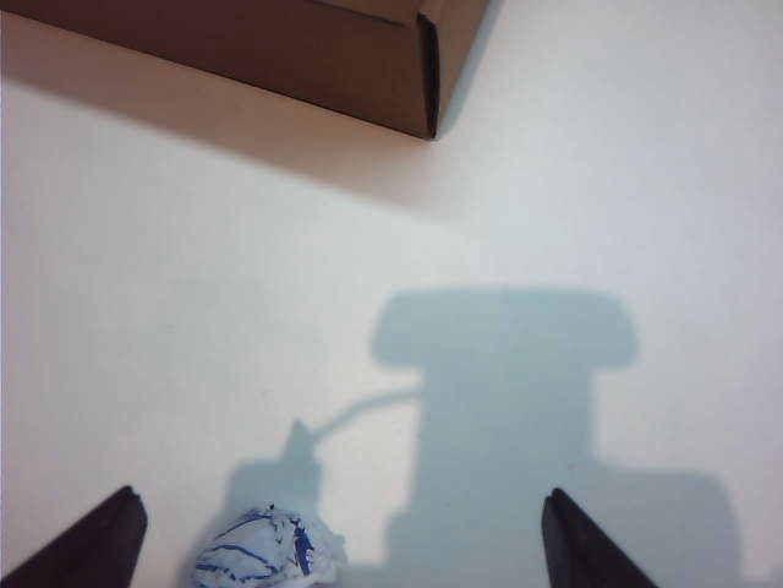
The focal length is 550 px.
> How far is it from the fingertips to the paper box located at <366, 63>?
13 cm.
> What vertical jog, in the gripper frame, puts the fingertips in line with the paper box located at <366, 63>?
5 cm up.
